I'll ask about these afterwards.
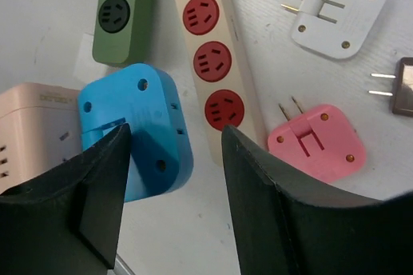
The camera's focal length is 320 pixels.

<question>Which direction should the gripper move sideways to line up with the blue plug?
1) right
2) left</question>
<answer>2) left</answer>
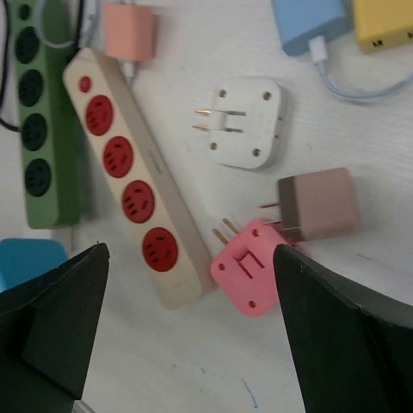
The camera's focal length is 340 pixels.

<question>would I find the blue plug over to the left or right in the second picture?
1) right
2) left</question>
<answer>1) right</answer>
